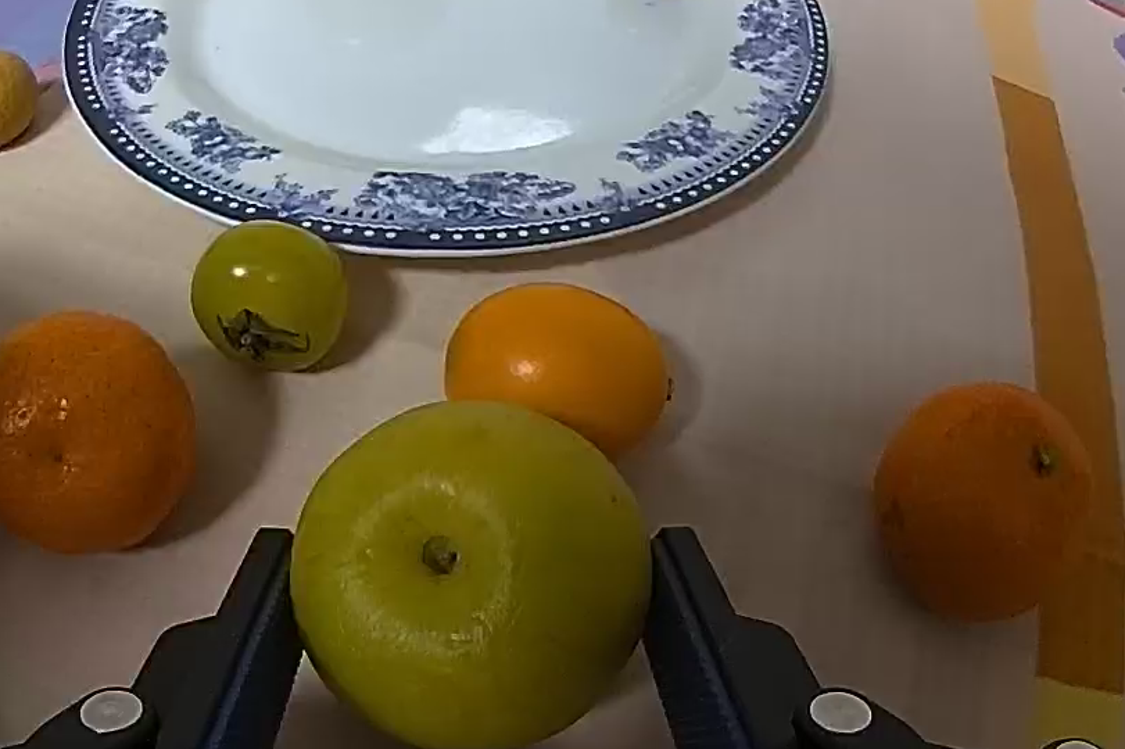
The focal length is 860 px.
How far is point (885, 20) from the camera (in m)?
0.246
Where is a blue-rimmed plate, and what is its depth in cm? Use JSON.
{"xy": [465, 86], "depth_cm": 21.6}
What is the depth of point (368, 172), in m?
0.186
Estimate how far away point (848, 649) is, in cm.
13.1
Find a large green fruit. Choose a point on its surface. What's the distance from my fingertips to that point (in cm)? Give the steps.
Where the fingertips would meet: at (482, 553), depth ≈ 12.9 cm
Large green fruit: at (473, 549), depth ≈ 9.4 cm
Ahead = object depth − fingertip depth = 9.4 − 12.9 = -3.5 cm
Right of the fingertips ≈ -0.1 cm
Down from the fingertips ≈ -1.0 cm
Straight-line distance = √(ahead² + right² + down²) = √((-3.5)² + (-0.1)² + (-1.0)²) = 3.6 cm
